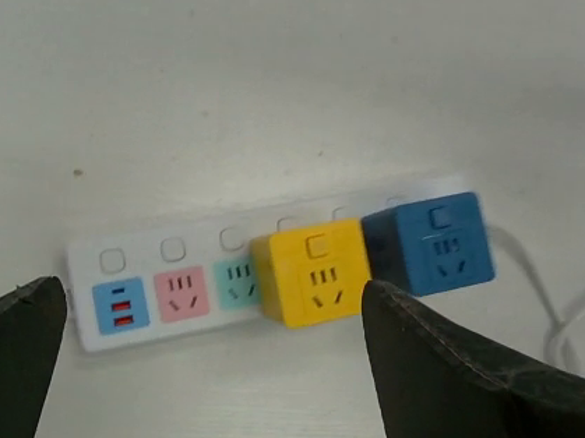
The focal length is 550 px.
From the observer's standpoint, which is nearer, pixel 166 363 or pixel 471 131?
pixel 166 363

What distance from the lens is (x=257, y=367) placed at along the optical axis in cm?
40.8

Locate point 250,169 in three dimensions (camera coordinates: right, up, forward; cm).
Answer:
(-3.3, 3.8, 42.5)

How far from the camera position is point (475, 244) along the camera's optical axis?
0.361m

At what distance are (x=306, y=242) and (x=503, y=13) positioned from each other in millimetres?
303

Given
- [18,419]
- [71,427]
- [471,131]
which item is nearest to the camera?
[18,419]

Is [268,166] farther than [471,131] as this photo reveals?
No

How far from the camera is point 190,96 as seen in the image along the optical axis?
42.0cm

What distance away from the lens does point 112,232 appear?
39.4 centimetres

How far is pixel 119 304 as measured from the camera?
36.0 centimetres

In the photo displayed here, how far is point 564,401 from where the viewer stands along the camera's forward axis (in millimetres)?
72

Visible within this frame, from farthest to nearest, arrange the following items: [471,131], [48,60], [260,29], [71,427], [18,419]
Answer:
[471,131]
[260,29]
[48,60]
[71,427]
[18,419]

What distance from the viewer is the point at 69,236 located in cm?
38.6

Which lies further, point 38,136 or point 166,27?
point 166,27

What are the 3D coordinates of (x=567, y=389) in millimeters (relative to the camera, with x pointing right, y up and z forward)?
(38, -24, 79)

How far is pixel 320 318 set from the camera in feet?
1.093

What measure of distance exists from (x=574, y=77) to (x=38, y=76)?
0.446m

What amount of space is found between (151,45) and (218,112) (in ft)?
0.241

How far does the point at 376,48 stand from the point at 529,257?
21.3cm

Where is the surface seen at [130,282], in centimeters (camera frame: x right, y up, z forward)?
(-11.0, -4.3, 36.3)

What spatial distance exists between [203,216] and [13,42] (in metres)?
0.195

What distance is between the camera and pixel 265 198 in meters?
0.426

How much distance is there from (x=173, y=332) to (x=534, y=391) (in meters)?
0.315
